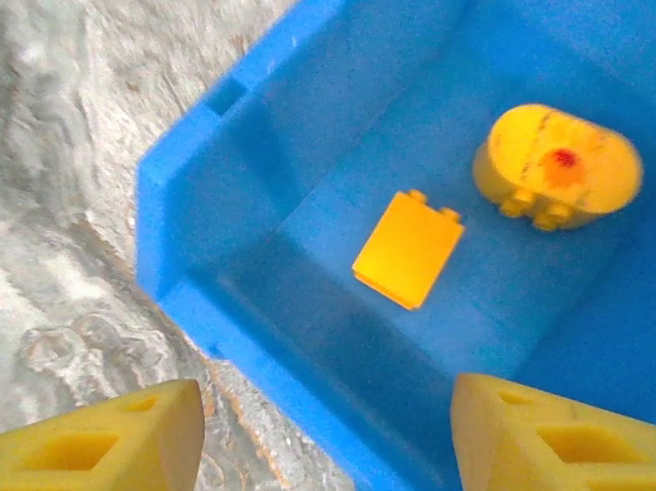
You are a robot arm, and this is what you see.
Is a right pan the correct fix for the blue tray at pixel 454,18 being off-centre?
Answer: yes
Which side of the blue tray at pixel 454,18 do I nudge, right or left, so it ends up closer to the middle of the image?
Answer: right
